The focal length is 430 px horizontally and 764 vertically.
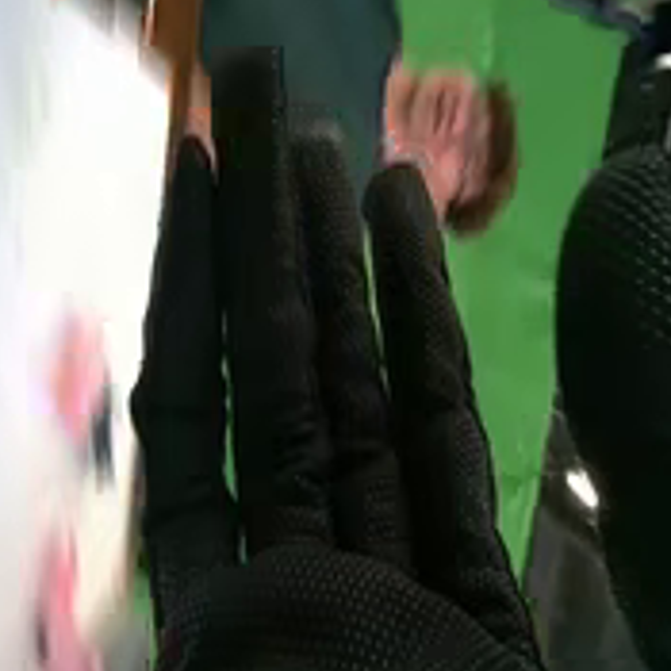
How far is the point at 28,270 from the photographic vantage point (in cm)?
25.1

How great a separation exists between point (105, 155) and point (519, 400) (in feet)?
4.677

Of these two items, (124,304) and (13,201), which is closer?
(13,201)

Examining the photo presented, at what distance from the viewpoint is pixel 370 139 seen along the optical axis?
975 mm

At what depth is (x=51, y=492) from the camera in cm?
30.5

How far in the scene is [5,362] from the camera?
0.242 metres

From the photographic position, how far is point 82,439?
0.337 metres

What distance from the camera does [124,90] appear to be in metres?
0.331

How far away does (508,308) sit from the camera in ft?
4.766

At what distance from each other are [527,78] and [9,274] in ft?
4.746

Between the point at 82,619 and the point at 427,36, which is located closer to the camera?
the point at 82,619

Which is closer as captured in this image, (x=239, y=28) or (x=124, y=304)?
(x=124, y=304)

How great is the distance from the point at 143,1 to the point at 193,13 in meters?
0.114

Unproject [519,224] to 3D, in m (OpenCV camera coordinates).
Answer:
(0.608, -0.206, 1.427)

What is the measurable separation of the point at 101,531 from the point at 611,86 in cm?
154.8

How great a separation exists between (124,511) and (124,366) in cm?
10.1

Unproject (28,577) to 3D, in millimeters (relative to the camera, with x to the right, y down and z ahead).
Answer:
(-208, 92, 291)

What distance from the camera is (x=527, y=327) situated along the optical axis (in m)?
1.454

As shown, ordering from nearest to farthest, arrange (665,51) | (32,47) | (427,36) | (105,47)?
(32,47)
(105,47)
(665,51)
(427,36)

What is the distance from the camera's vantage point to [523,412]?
148.3 centimetres

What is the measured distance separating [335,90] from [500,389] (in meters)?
0.884

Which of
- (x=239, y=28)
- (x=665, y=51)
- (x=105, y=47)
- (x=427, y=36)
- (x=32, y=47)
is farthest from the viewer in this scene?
(x=427, y=36)

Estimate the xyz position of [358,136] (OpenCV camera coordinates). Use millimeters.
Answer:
(51, -247, 962)
